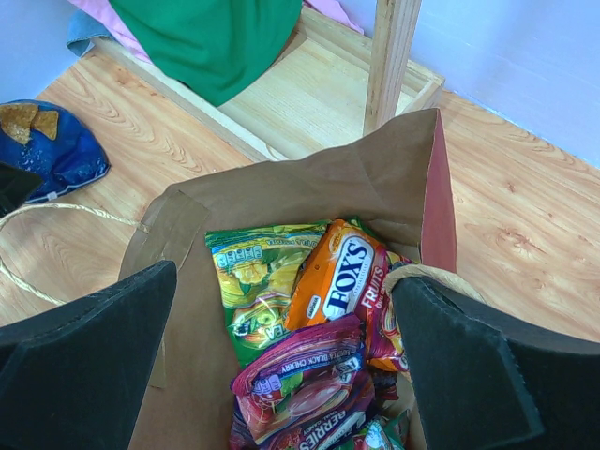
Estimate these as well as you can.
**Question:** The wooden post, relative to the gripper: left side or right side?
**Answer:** right

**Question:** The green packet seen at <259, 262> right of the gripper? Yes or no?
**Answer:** no

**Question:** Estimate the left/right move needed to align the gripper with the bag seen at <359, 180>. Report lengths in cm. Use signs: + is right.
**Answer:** 5.6

